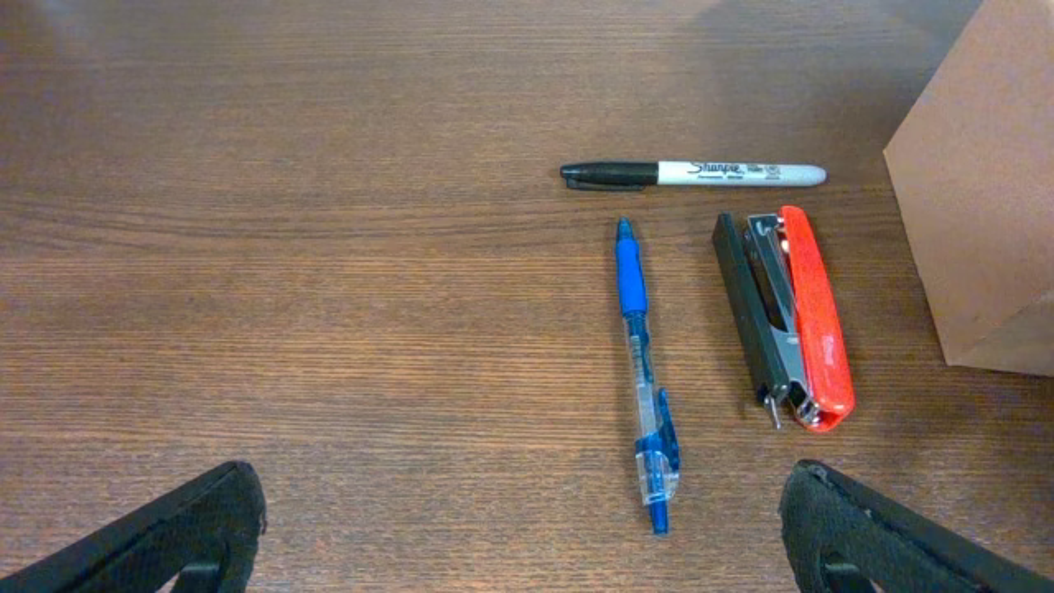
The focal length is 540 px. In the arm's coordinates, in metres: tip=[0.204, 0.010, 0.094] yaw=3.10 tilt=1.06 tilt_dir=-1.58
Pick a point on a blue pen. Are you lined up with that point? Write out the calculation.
Blue pen: pixel (656, 437)
Where the gripper would land if lowered straight down: (539, 574)
Offset right in the picture: about 0.044 m
Offset up in the picture: about 0.046 m
Picture right, in the arm's axes = (cos(yaw), sin(yaw)) = (cos(3.10), sin(3.10)) = (-0.999, 0.042)
Picture up, in the arm's axes = (-sin(yaw), cos(yaw)) = (-0.042, -0.999)
Move = offset right * picture right + offset up * picture up = 0.044 * (-0.999, 0.042) + 0.046 * (-0.042, -0.999) = (-0.046, -0.044) m
Target = tip + move = (0.204, 0.010) + (-0.046, -0.044) = (0.158, -0.034) m
Length of the move = sqrt((-0.046)^2 + (-0.044)^2) = 0.064 m
Lined up (within 0.02 m)? 0.064 >= 0.02, so no
